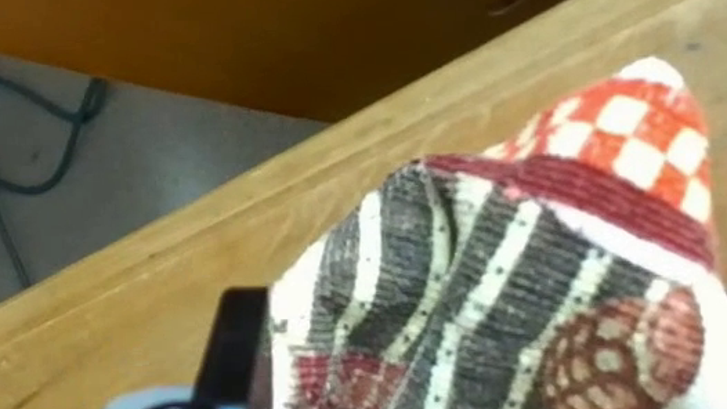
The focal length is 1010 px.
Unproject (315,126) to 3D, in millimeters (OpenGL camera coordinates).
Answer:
(-52, 85, -1097)

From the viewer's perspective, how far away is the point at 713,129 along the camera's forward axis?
0.674ft

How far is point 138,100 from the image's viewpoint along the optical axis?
120.8 cm

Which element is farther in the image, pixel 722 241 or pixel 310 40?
pixel 310 40

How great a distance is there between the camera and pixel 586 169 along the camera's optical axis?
0.17 meters

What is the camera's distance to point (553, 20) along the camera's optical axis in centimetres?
22.1

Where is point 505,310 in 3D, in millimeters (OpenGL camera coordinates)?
(25, -19, -182)

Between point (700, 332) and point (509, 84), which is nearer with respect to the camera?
point (700, 332)

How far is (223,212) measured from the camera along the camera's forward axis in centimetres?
26.1

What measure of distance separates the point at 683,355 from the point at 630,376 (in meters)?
0.01

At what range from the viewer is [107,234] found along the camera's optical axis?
49.01 inches

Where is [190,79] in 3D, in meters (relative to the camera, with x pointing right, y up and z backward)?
(-0.064, 0.046, -0.371)

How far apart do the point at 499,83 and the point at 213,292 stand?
93mm

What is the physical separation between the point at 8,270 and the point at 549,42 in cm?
122.0

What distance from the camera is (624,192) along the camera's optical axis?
0.17 metres

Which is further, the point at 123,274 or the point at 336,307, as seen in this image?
the point at 123,274

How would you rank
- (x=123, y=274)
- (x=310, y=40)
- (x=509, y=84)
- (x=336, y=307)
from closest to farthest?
(x=336, y=307), (x=509, y=84), (x=123, y=274), (x=310, y=40)

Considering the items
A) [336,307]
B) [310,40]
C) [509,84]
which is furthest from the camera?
[310,40]

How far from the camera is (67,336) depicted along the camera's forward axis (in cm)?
28.6

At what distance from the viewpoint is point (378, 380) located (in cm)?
20.0

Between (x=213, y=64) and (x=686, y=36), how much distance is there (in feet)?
0.67

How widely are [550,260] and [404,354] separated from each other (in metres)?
0.04

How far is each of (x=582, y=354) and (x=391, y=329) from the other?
1.49 inches
